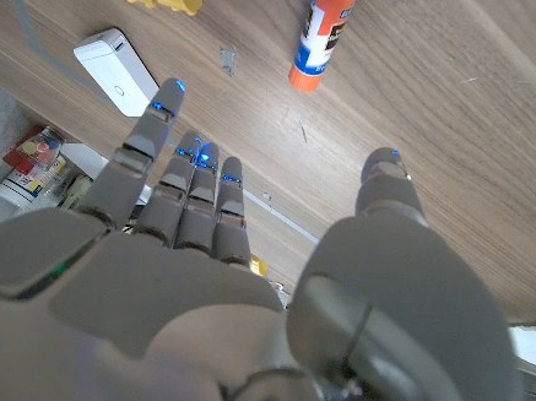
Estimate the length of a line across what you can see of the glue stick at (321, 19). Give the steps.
Actual span ≈ 2.4 cm
Opposite edges: (309, 14), (342, 28)
Span in the image = √((342 - 309)² + (28 - 14)²) = 36 px
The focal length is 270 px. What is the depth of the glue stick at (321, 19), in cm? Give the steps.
Distance from the camera = focal length × actual span / span in the image = 270 × 2.4 / 36 = 18.0 cm
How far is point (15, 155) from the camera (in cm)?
83.2
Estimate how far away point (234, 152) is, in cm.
39.4
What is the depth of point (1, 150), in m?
0.839
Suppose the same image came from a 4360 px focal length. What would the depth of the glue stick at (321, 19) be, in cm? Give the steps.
Distance from the camera = focal length × actual span / span in the image = 4360 × 2.4 / 36 = 290.7 cm
